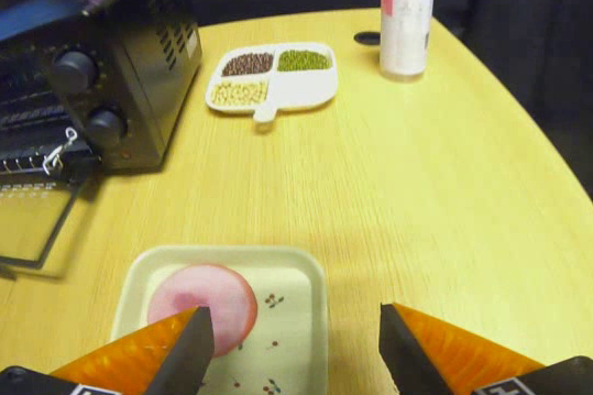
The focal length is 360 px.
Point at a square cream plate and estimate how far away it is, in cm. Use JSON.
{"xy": [297, 331], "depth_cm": 21.6}
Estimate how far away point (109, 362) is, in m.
0.089
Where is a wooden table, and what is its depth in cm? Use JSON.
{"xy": [435, 198], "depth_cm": 28.0}
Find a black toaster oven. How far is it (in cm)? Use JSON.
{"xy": [72, 76], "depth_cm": 23.5}
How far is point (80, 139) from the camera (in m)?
0.308
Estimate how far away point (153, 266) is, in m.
0.262
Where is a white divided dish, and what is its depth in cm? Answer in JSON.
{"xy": [325, 88], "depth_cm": 39.4}
